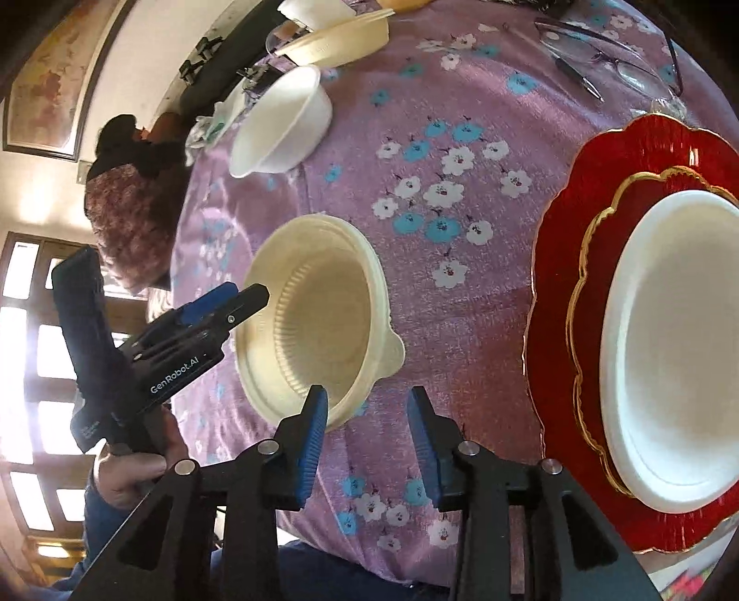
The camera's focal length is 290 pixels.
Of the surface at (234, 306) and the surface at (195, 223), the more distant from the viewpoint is the surface at (195, 223).
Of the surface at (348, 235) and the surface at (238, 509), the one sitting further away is the surface at (348, 235).
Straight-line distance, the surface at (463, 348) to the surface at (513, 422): five centimetres.
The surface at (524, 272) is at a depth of fourteen centimetres.
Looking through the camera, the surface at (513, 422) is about thirteen centimetres away.
